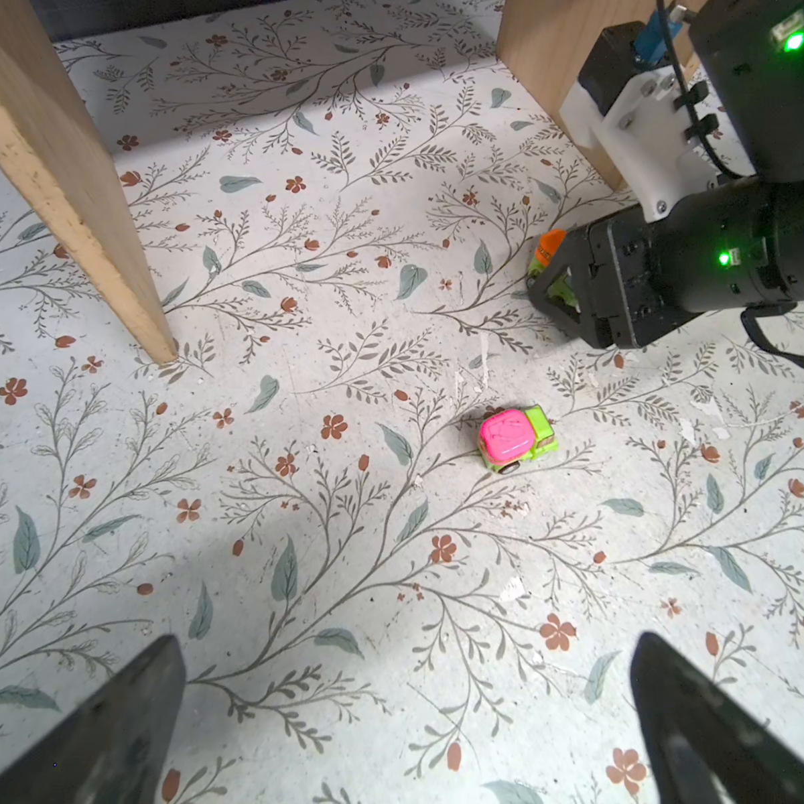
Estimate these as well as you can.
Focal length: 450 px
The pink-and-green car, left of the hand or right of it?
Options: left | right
right
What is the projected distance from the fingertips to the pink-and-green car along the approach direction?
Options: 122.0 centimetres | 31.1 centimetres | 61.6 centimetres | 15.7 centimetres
15.7 centimetres
